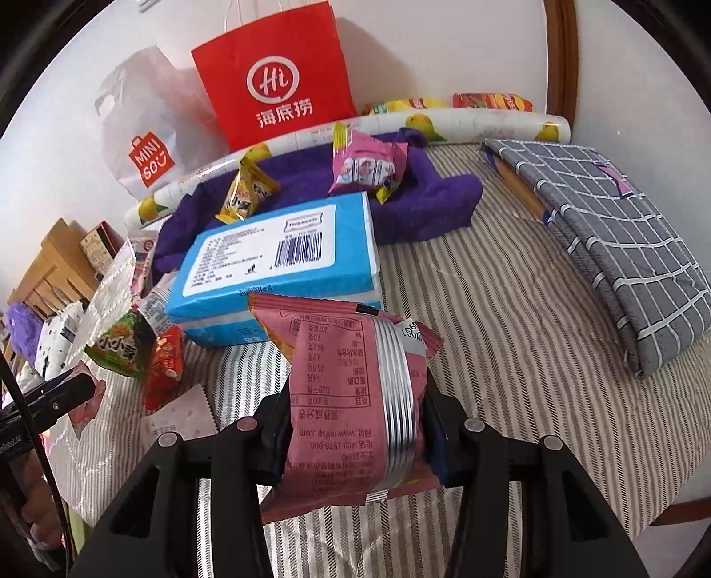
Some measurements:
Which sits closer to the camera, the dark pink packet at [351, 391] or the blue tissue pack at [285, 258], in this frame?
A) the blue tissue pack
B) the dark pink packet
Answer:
B
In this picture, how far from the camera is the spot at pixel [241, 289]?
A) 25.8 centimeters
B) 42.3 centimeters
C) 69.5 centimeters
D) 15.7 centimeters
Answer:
D
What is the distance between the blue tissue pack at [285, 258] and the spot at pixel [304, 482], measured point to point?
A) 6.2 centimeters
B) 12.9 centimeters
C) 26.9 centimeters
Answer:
B
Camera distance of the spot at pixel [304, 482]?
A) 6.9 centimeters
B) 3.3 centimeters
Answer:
A
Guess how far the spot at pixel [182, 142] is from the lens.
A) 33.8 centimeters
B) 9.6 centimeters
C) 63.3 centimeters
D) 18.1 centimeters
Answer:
A
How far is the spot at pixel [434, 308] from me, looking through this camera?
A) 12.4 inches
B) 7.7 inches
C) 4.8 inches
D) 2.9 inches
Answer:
B
